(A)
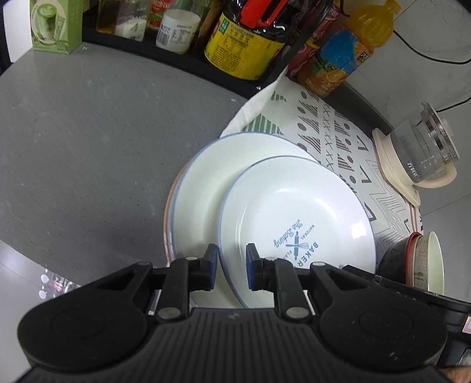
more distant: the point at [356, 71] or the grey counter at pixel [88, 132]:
the point at [356, 71]
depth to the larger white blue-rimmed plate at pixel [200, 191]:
16.8 centimeters
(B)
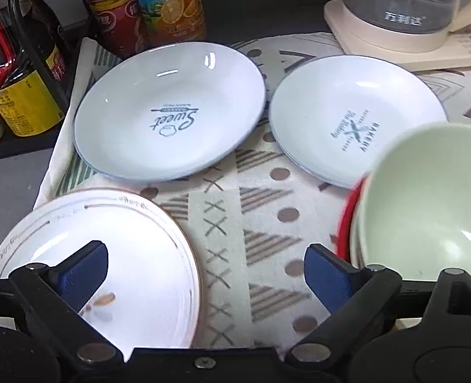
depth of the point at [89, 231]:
29.9 centimeters
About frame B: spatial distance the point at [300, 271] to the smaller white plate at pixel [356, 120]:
16.4 centimeters
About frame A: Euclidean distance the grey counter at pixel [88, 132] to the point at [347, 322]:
25.2 centimeters
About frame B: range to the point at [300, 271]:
27.3 centimeters
